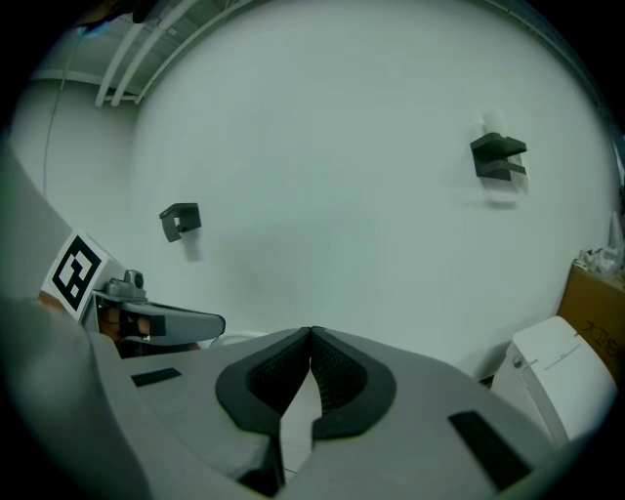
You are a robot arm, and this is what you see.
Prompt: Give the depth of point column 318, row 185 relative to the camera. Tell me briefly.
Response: Maybe 14.9 inches.

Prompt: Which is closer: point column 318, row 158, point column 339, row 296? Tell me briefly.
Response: The closer one is point column 318, row 158.

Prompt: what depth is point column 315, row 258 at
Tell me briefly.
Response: Looks like 16.9 inches.

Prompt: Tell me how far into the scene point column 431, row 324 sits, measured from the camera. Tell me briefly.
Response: Roughly 14.9 inches from the viewpoint.

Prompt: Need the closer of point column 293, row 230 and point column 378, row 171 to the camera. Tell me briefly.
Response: Point column 378, row 171 is the nearer one.

